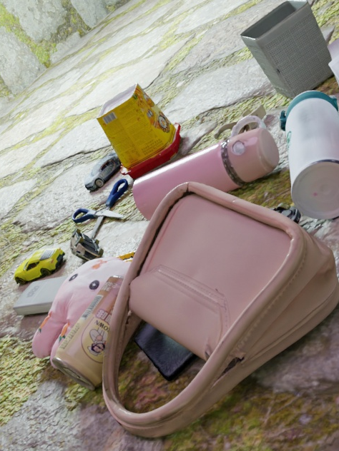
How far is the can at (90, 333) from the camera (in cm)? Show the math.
Opposite edges: (112, 276), (90, 389)
Real span across the view ≈ 12.4 cm
Span in the image = √((112 − 90)² + (389 − 276)²) = 115 px
Focal length ≈ 660 px
Depth = focal length × real span / span in the image = 660 × 12.4 / 115 = 71.2 cm
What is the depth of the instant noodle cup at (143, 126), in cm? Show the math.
Opposite edges: (119, 93), (161, 164)
Real span across the view ≈ 14.4 cm
Span in the image = √((161 − 119)² + (164 − 93)²) = 82 px
Depth = focal length × real span / span in the image = 660 × 14.4 / 82 = 115.9 cm
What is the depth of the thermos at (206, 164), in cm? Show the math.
Opposite edges: (140, 212), (273, 136)
Real span across the view ≈ 20.4 cm
Span in the image = √((273 − 140)² + (212 − 136)²) = 153 px
Depth = focal length × real span / span in the image = 660 × 20.4 / 153 = 88.0 cm
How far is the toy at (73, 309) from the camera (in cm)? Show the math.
Opposite edges: (132, 252), (37, 357)
Real span across the view ≈ 17.2 cm
Span in the image = √((132 − 37)² + (357 − 252)²) = 142 px
Depth = focal length × real span / span in the image = 660 × 17.2 / 142 = 79.9 cm
